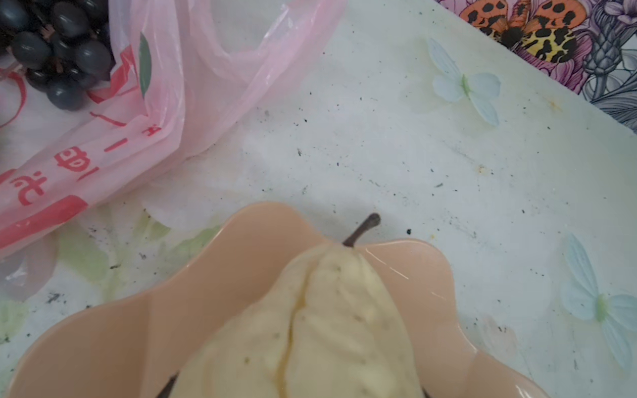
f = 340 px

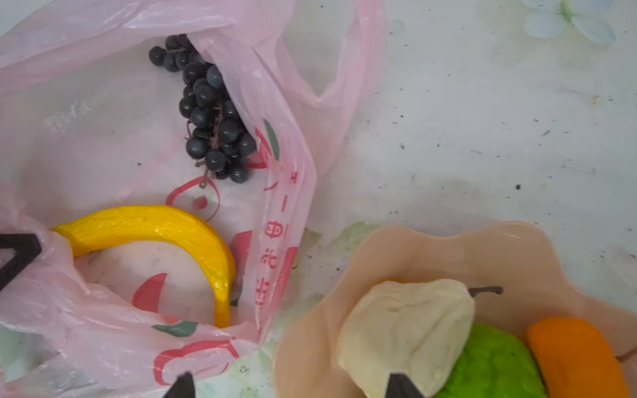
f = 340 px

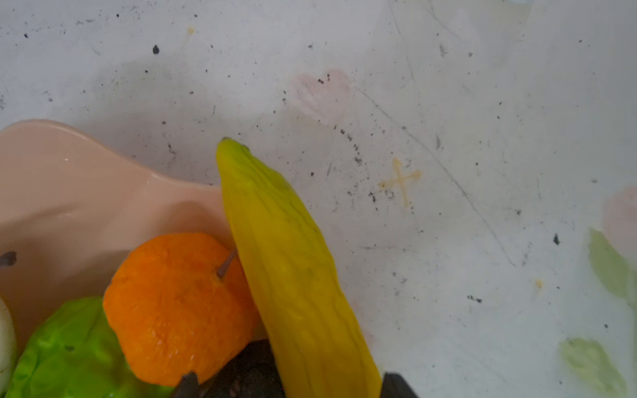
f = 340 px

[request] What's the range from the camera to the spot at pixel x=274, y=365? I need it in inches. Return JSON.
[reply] {"estimate_in": 5}
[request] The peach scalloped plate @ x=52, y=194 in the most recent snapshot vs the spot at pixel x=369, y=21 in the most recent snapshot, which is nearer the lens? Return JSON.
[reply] {"estimate": "peach scalloped plate @ x=52, y=194 in the most recent snapshot"}
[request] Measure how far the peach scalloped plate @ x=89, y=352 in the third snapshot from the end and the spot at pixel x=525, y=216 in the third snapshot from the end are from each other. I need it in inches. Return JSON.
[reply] {"estimate_in": 14}
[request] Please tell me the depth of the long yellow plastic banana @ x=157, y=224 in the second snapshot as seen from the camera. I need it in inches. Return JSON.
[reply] {"estimate_in": 11}
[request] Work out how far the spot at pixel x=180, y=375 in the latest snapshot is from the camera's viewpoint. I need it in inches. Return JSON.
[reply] {"estimate_in": 4}
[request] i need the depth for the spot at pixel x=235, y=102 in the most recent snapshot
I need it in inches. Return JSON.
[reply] {"estimate_in": 8}
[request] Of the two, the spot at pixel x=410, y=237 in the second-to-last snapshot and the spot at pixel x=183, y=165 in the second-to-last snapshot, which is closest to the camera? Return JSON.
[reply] {"estimate": "spot at pixel x=410, y=237 in the second-to-last snapshot"}
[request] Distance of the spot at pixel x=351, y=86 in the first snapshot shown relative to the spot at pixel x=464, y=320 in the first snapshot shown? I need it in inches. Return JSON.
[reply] {"estimate_in": 8}
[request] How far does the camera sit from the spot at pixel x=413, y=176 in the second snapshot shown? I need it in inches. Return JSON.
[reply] {"estimate_in": 13}
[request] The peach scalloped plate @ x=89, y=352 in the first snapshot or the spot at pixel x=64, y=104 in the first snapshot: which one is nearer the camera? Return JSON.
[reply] {"estimate": "peach scalloped plate @ x=89, y=352 in the first snapshot"}
